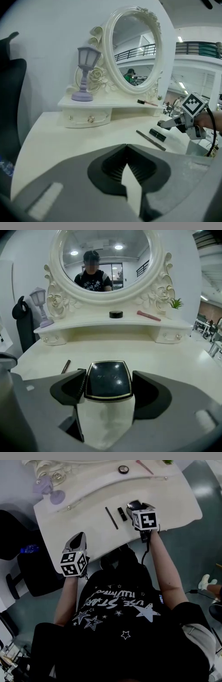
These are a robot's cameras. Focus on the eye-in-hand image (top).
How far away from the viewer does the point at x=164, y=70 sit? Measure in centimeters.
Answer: 47.9 cm or so.
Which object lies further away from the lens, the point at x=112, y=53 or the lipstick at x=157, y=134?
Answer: My answer is the point at x=112, y=53.
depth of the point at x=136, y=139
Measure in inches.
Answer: It's 8.4 in away.
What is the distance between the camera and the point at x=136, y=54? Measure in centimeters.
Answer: Depth: 323.8 cm.
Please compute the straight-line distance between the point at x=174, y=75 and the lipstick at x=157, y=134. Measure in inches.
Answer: approx 171.4 in
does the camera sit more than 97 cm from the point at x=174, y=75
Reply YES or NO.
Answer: YES
